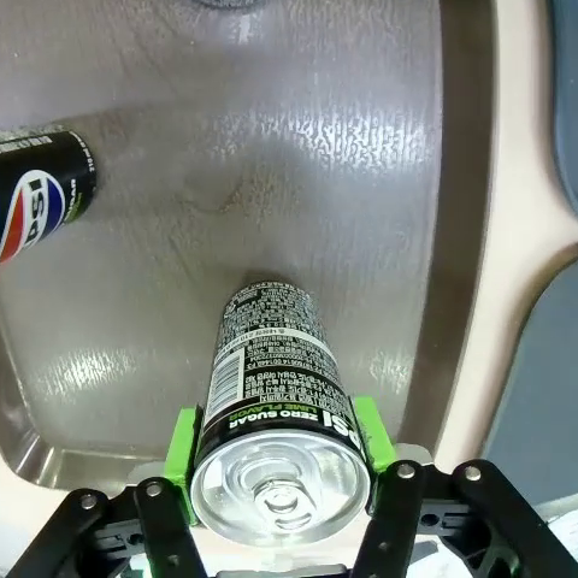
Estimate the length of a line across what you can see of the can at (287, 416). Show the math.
Actual size ≈ 4.3 cm
Opposite edges: (206, 404), (358, 428)
Apparent size = sqrt((358 - 206)^2 + (428 - 404)^2) = 154 px
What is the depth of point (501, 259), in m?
0.21
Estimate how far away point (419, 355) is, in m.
0.24
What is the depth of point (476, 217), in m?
0.18
